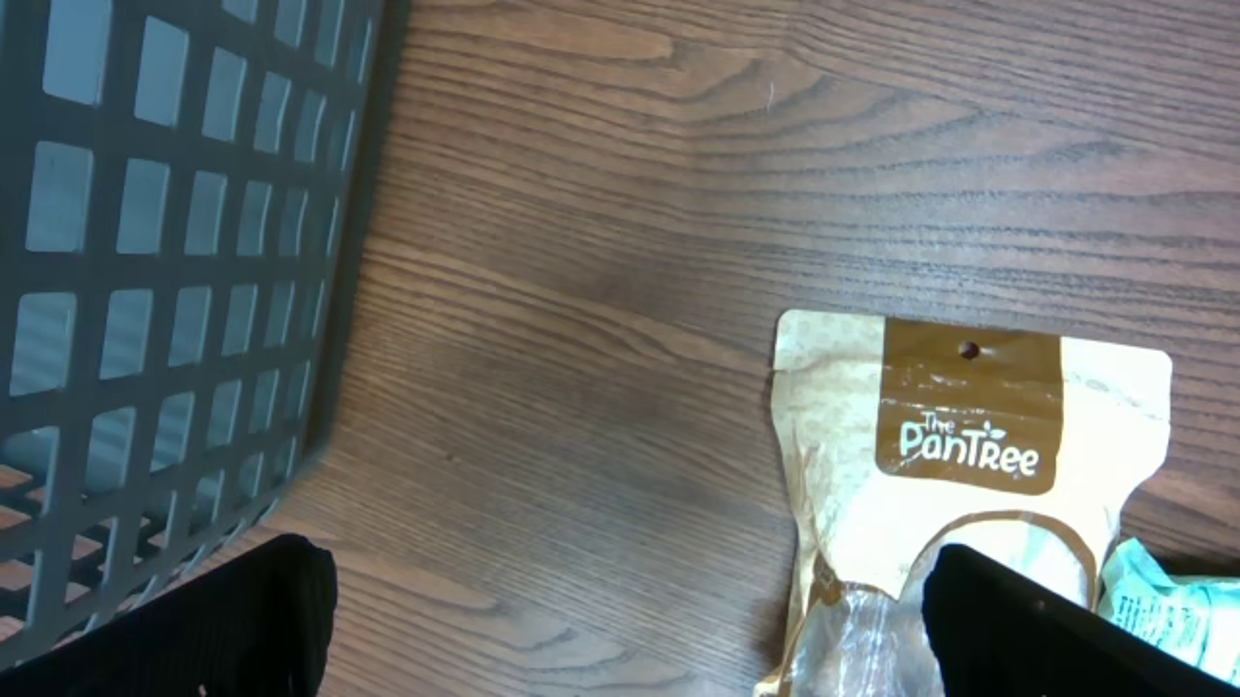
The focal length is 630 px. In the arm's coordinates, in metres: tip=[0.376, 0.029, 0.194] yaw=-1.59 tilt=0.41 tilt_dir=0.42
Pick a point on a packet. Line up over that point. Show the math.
Packet: at (975, 436)
Spot straight below the gripper: (699, 388)
Gap right in the picture ≈ 0.110 m
Gap up in the picture ≈ -0.011 m
Picture right, in the arm's axes = (cos(yaw), sin(yaw)) = (cos(-1.59), sin(-1.59)) = (-0.019, -1.000)
Picture up, in the arm's axes = (-sin(yaw), cos(yaw)) = (1.000, -0.019)
Move = gap right * picture right + gap up * picture up = 0.110 * (-0.019, -1.000) + (-0.011) * (1.000, -0.019) = (-0.013, -0.110) m
Target = tip + move = (0.376, 0.029) + (-0.013, -0.110) = (0.363, -0.081) m
Distance to move = sqrt((-0.013)^2 + (-0.110)^2) = 0.111 m
Lined up before the move (within 0.02 m)? 0.111 >= 0.02, so no
